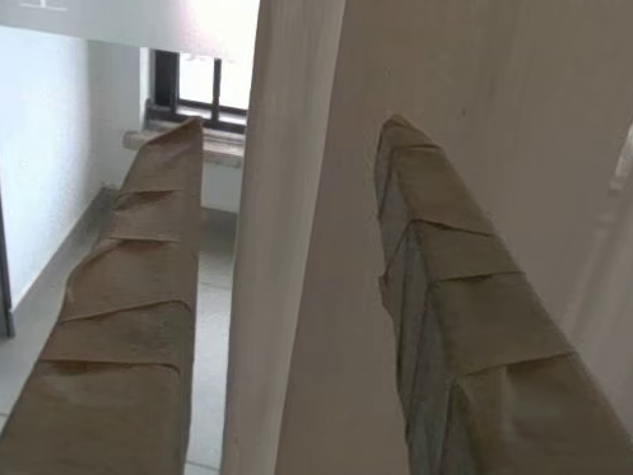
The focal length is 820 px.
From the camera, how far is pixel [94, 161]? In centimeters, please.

Looks like 213.8 centimeters.

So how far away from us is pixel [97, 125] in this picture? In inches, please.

Pixel [97, 125] sits about 83.3 inches away.

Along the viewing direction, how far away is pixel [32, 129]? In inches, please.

Maybe 68.5 inches.

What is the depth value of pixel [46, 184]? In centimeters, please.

Estimated at 187.0 centimeters.

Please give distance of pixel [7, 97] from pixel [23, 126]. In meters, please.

Close to 0.112 meters.

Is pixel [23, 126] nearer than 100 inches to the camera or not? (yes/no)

yes

